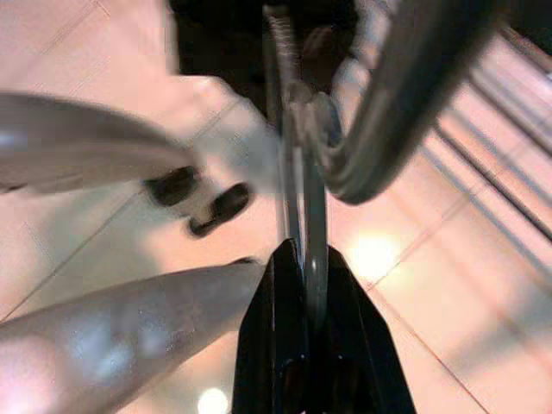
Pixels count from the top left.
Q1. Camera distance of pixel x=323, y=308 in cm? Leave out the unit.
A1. 7.2

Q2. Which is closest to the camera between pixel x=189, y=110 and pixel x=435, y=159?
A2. pixel x=435, y=159

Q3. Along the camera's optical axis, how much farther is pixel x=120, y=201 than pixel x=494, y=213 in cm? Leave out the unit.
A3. 11.9

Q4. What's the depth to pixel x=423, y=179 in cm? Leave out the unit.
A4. 72.3

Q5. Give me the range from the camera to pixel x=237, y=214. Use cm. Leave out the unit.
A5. 76.2

